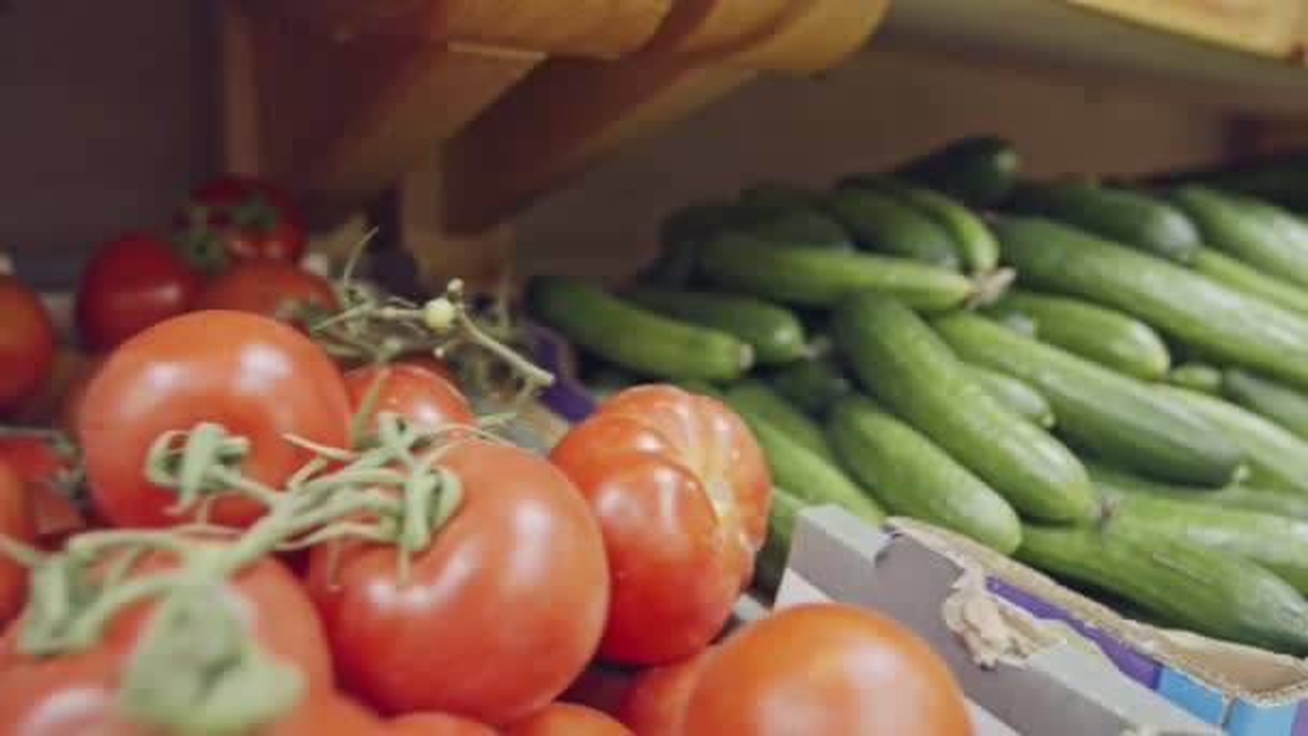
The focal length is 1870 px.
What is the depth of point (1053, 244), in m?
0.88
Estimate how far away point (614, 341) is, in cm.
81.9
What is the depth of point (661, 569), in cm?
52.0
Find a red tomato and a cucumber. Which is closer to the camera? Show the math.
Red tomato: at (472, 597), depth ≈ 45.5 cm
Cucumber: at (1102, 405), depth ≈ 77.6 cm
Depths: 45.5 < 77.6
Closer to the camera: red tomato
